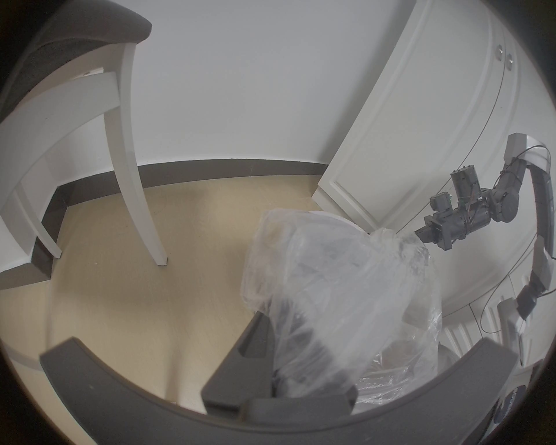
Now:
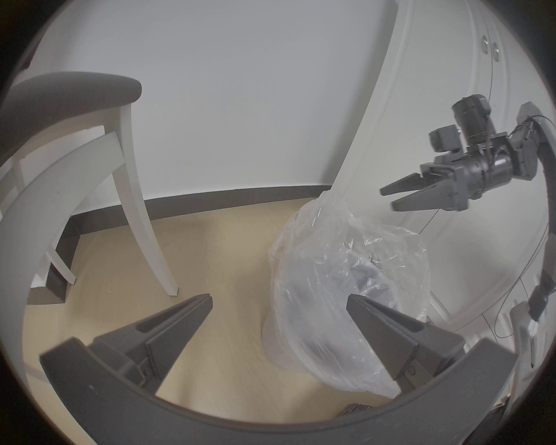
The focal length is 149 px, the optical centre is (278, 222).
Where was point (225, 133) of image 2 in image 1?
[225, 99]
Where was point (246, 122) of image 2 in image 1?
[248, 89]
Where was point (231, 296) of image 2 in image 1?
[223, 267]
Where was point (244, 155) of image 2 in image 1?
[243, 124]
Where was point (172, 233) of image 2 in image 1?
[162, 201]
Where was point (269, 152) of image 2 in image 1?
[269, 122]
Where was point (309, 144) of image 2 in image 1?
[311, 119]
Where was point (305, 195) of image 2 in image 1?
[301, 172]
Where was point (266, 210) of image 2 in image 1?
[261, 183]
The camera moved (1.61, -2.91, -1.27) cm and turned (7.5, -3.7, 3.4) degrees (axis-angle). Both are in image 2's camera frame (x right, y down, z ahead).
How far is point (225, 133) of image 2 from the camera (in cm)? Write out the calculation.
Same point in image 1: (225, 99)
Lens distortion: too large to triangulate
Depth by eye ≈ 45.6 cm
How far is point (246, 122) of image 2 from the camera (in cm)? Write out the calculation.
Same point in image 1: (248, 89)
Lens distortion: too large to triangulate
Depth by eye ≈ 46.6 cm
